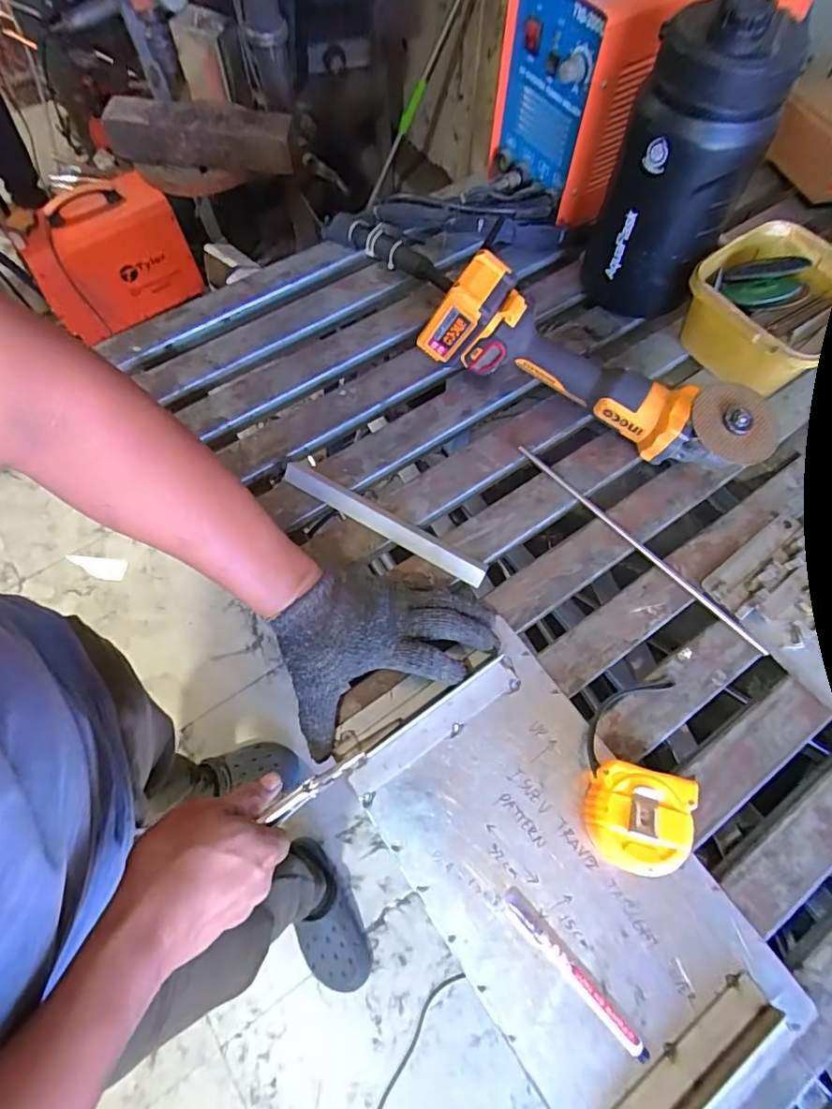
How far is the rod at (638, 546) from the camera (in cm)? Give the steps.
Opposite edges: (519, 448), (767, 652)
True size across the view ≈ 32.9 cm
Apparent size = sqrt((767 - 519)^2 + (652 - 448)^2) = 321 px
Focal length ≈ 530 px
Depth = focal length * true size / apparent size = 530 * 32.9 / 321 = 54.3 cm
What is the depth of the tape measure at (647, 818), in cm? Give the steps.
Opposite edges: (638, 765), (638, 876)
True size across the view ≈ 9.0 cm
Apparent size = 876 - 765 = 111 px
Depth = focal length * true size / apparent size = 530 * 9.0 / 111 = 43.0 cm
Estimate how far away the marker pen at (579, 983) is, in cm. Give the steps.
Opposite edges: (504, 892), (647, 1060)
True size across the view ≈ 16.6 cm
Apparent size = sqrt((647 - 504)^2 + (1060 - 892)^2) = 221 px
Depth = focal length * true size / apparent size = 530 * 16.6 / 221 = 39.8 cm
